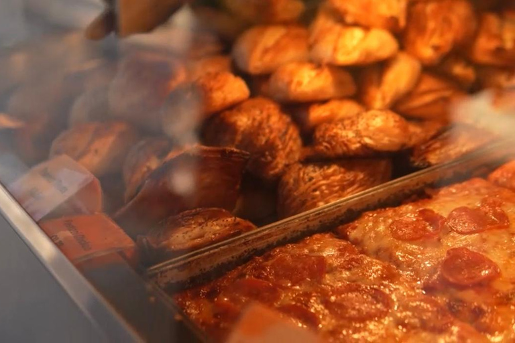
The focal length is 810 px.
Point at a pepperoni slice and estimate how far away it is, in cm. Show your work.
Location: (358, 303)
Opposite edges: (324, 301), (391, 304)
Apparent size = √((391 − 324)² + (304 − 301)²) = 67 px
True size ≈ 4.4 cm
Distance from the camera = focal length × true size / apparent size = 810 × 4.4 / 67 = 53.2 cm
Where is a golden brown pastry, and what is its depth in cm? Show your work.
Location: (185, 187)
Opposite edges: (117, 220), (248, 156)
Apparent size = √((248 − 117)² + (220 − 156)²) = 146 px
True size ≈ 11.4 cm
Distance from the camera = focal length × true size / apparent size = 810 × 11.4 / 146 = 63.2 cm
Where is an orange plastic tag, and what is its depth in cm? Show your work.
Location: (88, 237)
Opposite edges: (41, 228), (135, 245)
Apparent size = √((135 − 41)² + (245 − 228)²) = 96 px
True size ≈ 6.2 cm
Distance from the camera = focal length × true size / apparent size = 810 × 6.2 / 96 = 52.3 cm
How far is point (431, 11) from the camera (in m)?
0.782
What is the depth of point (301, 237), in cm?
63.8
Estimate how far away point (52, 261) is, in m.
0.478
